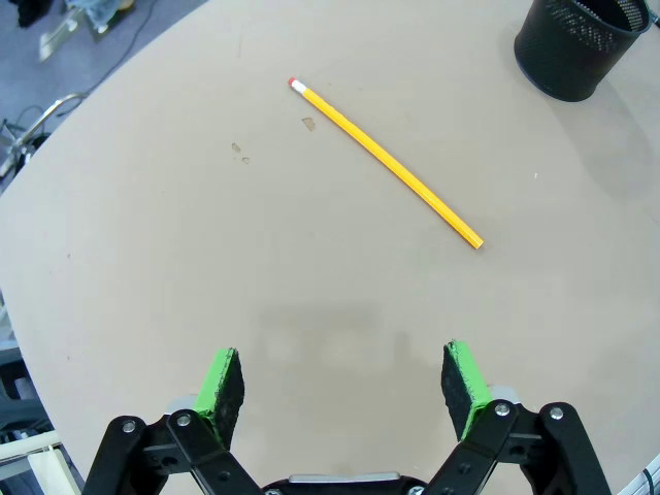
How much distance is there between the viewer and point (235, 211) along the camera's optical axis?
0.860ft

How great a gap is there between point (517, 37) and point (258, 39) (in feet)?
0.714

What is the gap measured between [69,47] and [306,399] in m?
2.327

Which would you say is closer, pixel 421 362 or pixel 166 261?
pixel 421 362

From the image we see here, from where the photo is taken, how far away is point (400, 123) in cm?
25.3

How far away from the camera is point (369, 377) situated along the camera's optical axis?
0.234 meters

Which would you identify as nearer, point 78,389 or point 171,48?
point 78,389

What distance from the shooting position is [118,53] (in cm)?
145.3

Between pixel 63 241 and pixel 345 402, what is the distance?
285mm

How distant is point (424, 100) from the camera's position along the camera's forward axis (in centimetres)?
25.3

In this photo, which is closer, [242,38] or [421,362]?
[421,362]

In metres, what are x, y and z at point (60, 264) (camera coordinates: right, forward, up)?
(-0.249, 0.283, -0.011)

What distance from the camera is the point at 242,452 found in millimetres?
239

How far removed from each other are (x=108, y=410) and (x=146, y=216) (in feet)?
0.554

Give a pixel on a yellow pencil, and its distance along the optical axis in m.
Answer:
(388,161), 0.246 m

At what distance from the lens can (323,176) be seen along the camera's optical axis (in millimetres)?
256

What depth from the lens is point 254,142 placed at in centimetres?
26.7

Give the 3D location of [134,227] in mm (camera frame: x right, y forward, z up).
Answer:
(-158, 274, 21)
